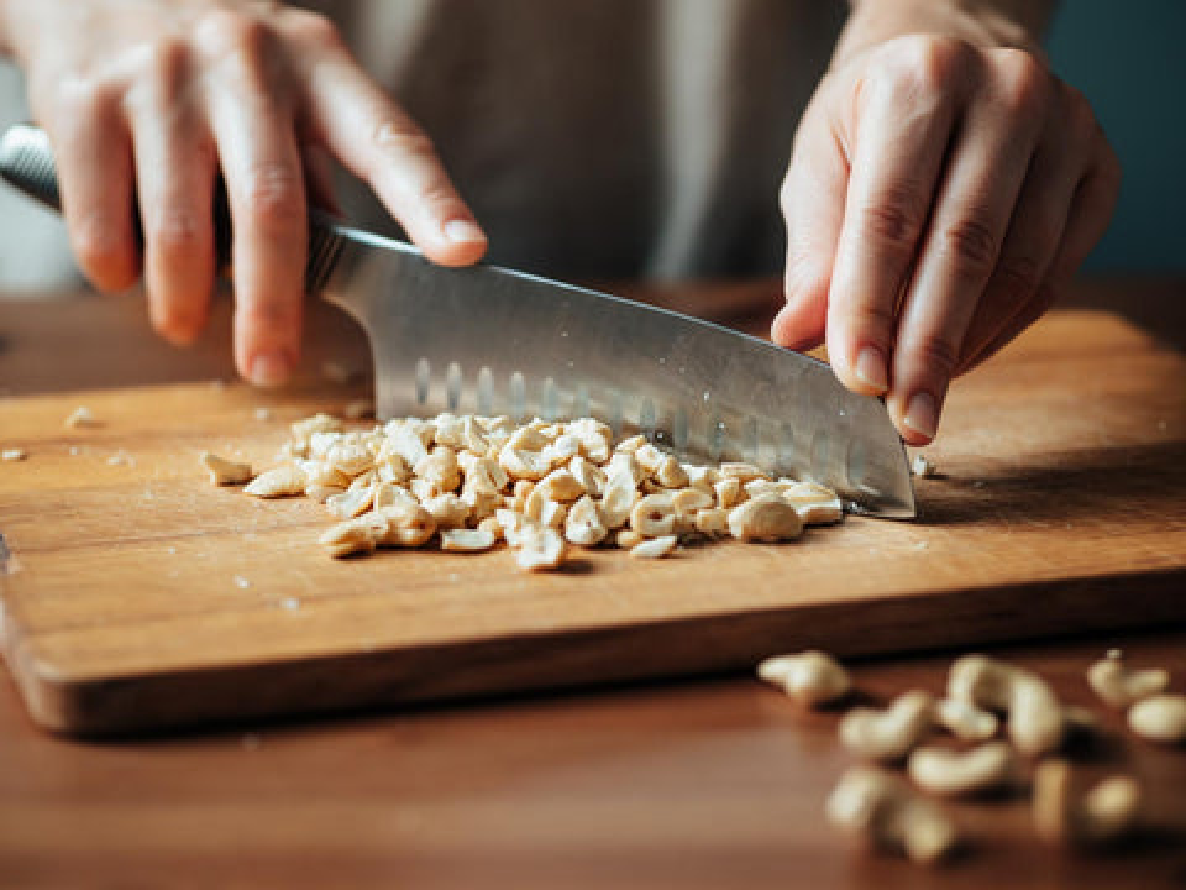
Could you estimate how far the pile of chopped nuts at (525, 488) is from the camera? -> about 610 millimetres
Estimate the distance from the camera to the spot at (384, 132). -> about 686 millimetres
How far away from the viewer does the spot at (134, 740) sit? -> about 522 millimetres
depth from camera for the spot at (129, 236) -> about 699 millimetres
How far from the spot at (384, 132) is the pile of chopped nuts at (525, 488)? -> about 143 millimetres
